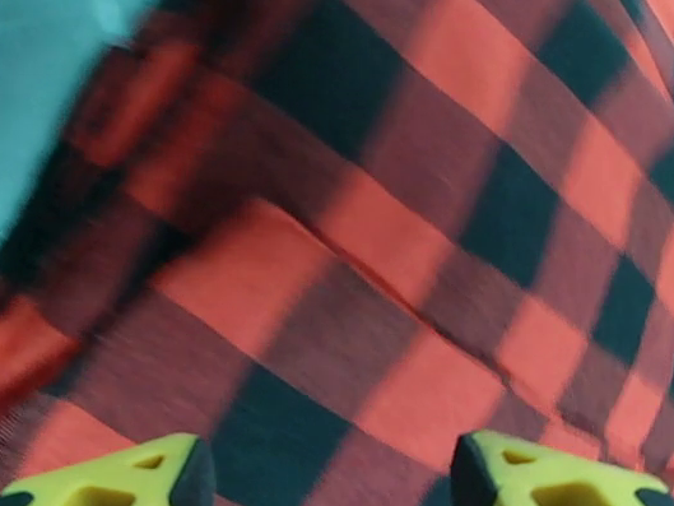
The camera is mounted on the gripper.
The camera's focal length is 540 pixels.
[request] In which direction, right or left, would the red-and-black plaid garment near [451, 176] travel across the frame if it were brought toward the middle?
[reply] left
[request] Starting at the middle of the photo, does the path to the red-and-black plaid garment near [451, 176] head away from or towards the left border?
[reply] away from
